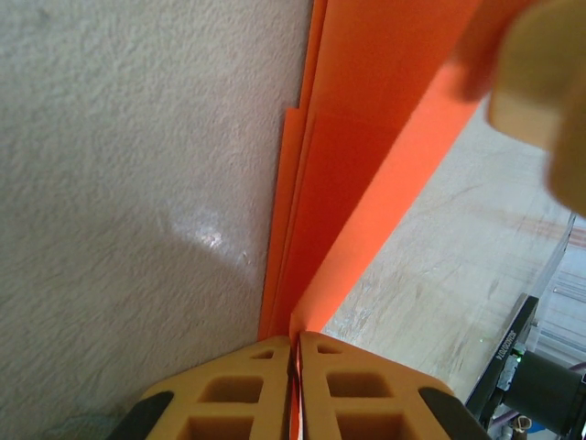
> Where along the depth axis is pixel <452, 287>, counting from the camera?
188 millimeters
> When you look at this picture and think about how far things are from the camera, which would you say is nearer, pixel <542, 239> or pixel <506, 71>?
Pixel <506, 71>
> How far away does pixel <201, 313> sit from the point where this was shot?
71 millimeters
> In this picture, how far from the camera is pixel <516, 241>?
277 millimeters
> Looking at this photo, what's the depth of pixel <161, 251>?
61 millimeters
> how far between pixel <161, 251> and pixel <452, 287>
170 millimeters
